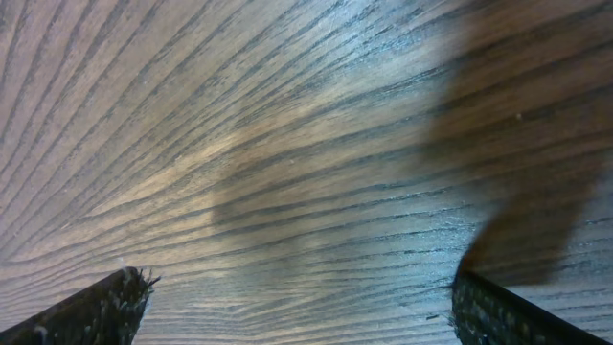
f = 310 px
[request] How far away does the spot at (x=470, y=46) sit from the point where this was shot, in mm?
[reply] Approximately 72 mm
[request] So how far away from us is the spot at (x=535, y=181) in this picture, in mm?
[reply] Approximately 79 mm
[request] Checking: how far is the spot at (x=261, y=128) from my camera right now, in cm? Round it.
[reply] Approximately 10 cm
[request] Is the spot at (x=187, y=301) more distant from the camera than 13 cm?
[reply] Yes
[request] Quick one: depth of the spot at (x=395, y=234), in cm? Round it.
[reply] Approximately 10 cm
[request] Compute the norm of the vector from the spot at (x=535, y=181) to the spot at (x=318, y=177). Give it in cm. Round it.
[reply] Approximately 6 cm
